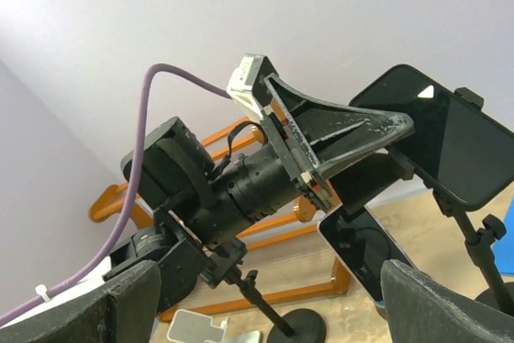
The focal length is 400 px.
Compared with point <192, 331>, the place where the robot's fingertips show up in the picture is higher.
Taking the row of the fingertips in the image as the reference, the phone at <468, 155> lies above it.
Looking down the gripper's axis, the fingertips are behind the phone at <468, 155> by 16.0cm.
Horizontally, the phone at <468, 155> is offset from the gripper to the right.
